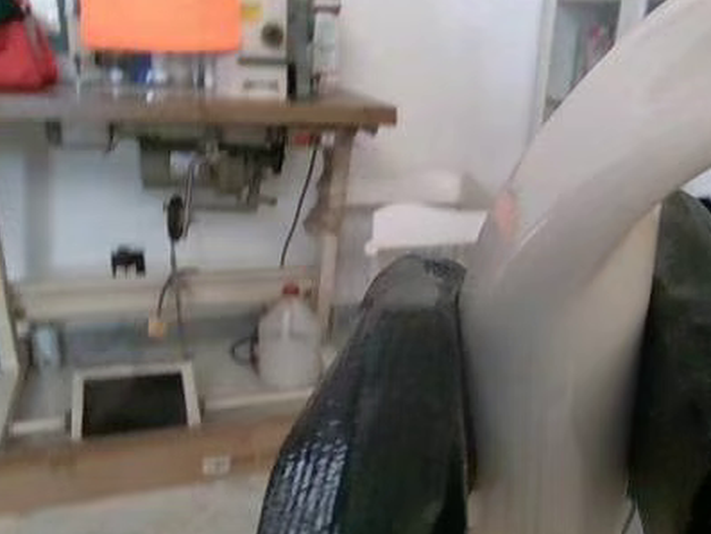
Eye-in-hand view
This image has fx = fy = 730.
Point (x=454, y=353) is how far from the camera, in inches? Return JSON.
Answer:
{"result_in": 2.8}
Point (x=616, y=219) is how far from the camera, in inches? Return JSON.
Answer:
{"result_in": 2.3}
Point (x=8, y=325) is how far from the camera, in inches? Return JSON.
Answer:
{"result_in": 62.6}
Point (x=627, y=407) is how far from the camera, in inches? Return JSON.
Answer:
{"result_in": 3.0}
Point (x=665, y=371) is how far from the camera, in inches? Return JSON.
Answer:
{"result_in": 2.6}
